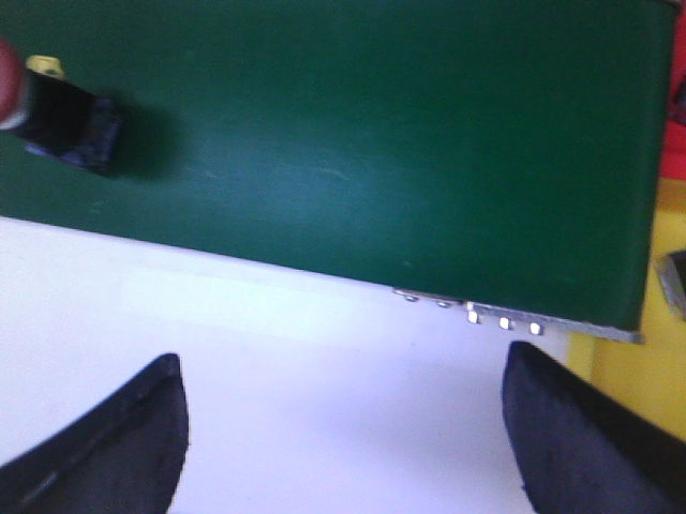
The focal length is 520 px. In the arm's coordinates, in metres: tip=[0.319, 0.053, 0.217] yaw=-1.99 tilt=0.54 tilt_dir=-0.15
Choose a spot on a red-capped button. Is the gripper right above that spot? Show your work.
Red-capped button: at (11, 61)
Where the gripper would land: (401, 348)
Gap right in the image ≈ -0.150 m
Gap up in the image ≈ 0.129 m
Image right, in the arm's axes = (cos(yaw), sin(yaw)) = (cos(-1.99), sin(-1.99)) = (-0.407, -0.913)
Image up, in the arm's axes = (-sin(yaw), cos(yaw)) = (0.913, -0.407)
Move = gap right × image right + gap up × image up = -0.150 × (-0.407, -0.913) + 0.129 × (0.913, -0.407) = (0.179, 0.084) m
New position = tip + move = (0.319, 0.053) + (0.179, 0.084) = (0.498, 0.137) m
Distance to move = √(0.179² + 0.084²) = 0.198 m
Lined up (within 0.02 m)? 0.198 ≥ 0.02, so no
